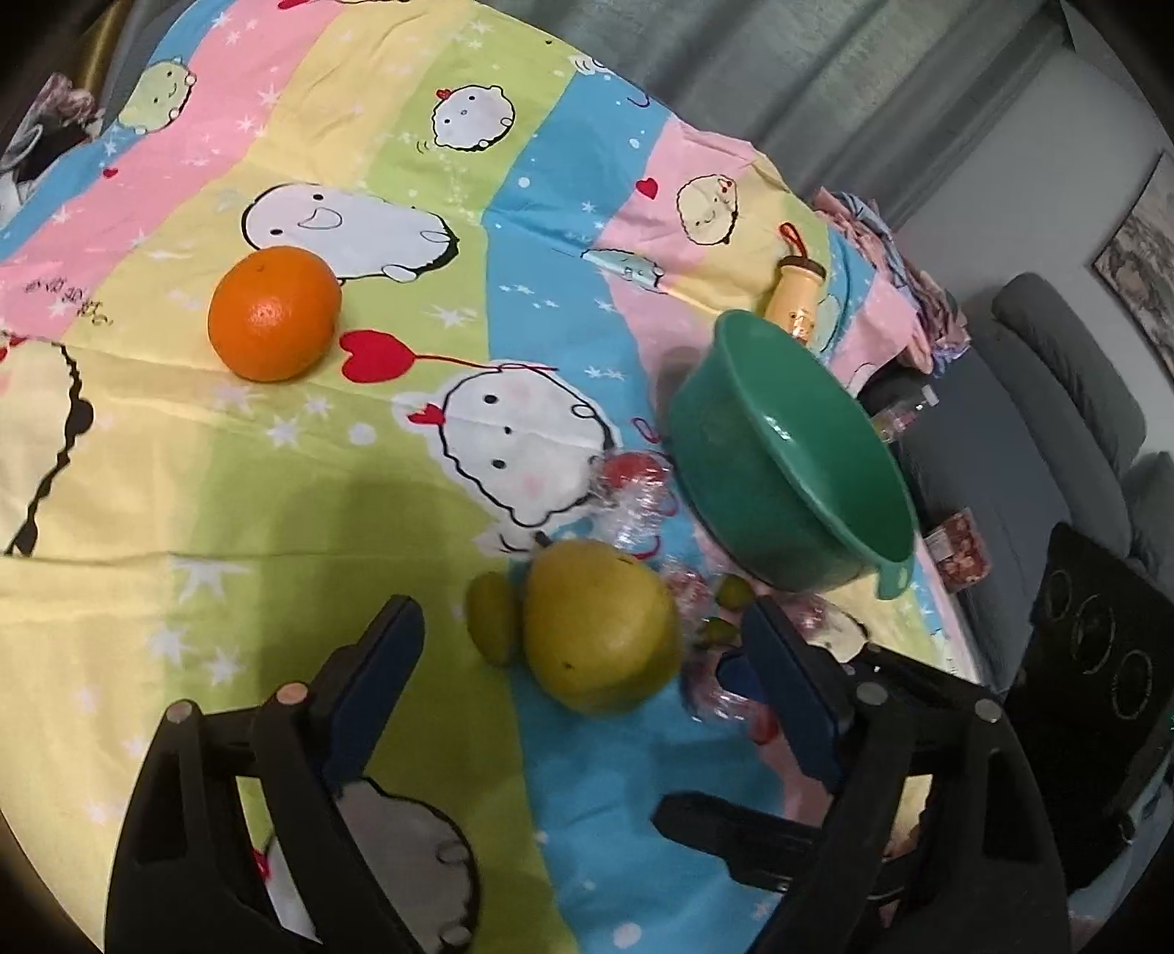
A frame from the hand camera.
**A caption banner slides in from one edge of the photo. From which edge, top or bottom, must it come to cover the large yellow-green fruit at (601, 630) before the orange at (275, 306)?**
Bottom.

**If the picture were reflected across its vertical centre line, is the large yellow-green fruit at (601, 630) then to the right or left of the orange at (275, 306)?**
Left.

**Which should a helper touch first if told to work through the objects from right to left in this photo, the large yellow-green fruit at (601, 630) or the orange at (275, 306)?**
The large yellow-green fruit.

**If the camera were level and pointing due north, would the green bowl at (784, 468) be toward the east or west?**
East.

